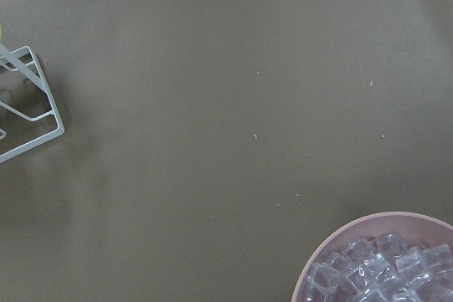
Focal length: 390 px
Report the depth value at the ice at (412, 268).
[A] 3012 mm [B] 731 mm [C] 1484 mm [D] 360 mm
[D]
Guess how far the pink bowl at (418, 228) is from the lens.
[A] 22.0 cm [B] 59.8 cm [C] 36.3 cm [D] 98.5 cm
[C]
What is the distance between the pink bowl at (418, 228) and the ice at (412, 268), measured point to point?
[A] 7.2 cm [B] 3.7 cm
[B]
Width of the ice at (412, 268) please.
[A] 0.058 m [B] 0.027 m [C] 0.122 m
[B]
